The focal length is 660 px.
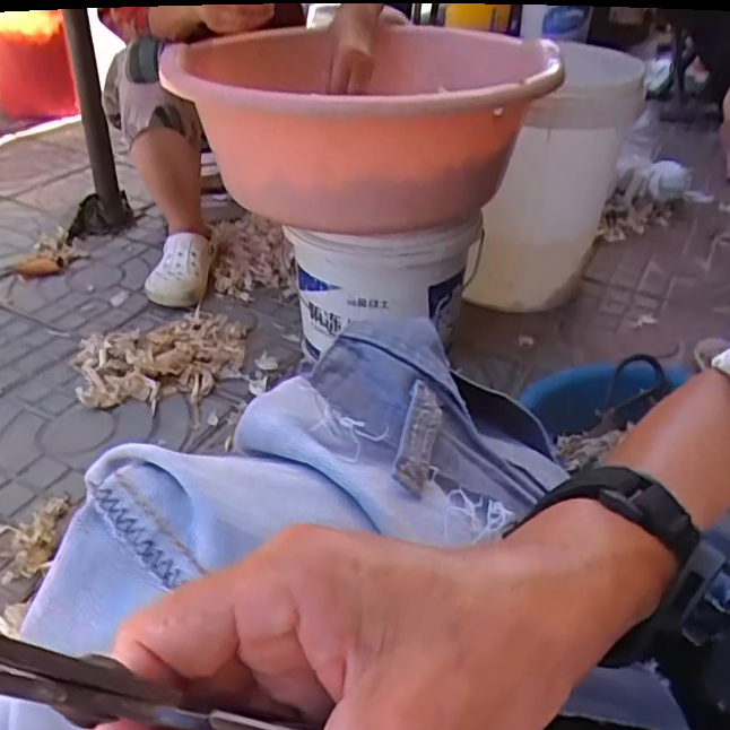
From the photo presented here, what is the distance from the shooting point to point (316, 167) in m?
0.665

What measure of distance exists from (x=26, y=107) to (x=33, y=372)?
1058 mm

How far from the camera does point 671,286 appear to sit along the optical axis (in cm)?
113.9

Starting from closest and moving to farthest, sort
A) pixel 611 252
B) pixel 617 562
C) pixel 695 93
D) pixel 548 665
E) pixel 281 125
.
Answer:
pixel 548 665 < pixel 617 562 < pixel 281 125 < pixel 611 252 < pixel 695 93

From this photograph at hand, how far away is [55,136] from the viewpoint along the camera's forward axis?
1564 millimetres

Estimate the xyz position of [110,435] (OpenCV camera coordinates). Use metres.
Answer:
(-0.325, 0.090, 0.840)

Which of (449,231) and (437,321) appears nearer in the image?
(449,231)

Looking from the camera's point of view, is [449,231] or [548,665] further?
[449,231]

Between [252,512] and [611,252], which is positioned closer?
[252,512]

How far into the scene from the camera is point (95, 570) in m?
0.216

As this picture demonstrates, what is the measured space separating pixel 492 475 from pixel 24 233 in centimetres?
121.4

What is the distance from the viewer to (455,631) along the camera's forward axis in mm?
154

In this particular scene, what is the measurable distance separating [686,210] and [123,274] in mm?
1075

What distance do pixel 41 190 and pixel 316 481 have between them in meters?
1.370

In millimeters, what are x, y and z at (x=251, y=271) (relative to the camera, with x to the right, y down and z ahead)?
(-194, -159, 1123)

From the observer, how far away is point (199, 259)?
3.587ft

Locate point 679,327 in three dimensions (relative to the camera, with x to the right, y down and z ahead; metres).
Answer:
(0.505, -0.061, 1.056)

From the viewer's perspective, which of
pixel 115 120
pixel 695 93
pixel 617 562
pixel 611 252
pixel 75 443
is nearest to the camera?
pixel 617 562

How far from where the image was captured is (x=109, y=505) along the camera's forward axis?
21.8 centimetres

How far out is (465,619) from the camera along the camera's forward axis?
0.509 feet

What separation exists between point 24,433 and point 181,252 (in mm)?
386

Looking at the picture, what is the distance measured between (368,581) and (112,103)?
0.963m

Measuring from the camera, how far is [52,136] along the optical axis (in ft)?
5.134
